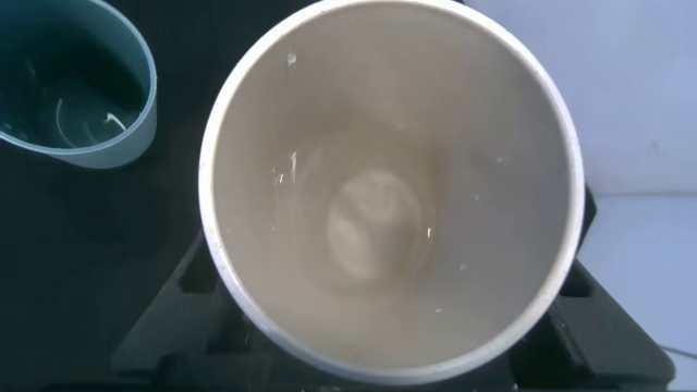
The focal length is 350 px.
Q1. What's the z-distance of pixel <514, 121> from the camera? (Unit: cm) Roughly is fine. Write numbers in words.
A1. Eight centimetres.

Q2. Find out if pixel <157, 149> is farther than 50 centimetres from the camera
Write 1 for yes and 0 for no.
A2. 0

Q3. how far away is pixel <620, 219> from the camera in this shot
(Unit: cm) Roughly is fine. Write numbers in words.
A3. Forty-seven centimetres.

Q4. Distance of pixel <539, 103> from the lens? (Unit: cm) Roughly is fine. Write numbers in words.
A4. Eight centimetres.

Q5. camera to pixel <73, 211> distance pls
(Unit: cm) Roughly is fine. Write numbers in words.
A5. Twenty-three centimetres.

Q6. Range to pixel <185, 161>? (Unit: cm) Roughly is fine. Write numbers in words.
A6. Twenty-six centimetres.

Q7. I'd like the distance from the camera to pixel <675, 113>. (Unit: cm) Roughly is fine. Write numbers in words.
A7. Thirty-seven centimetres.

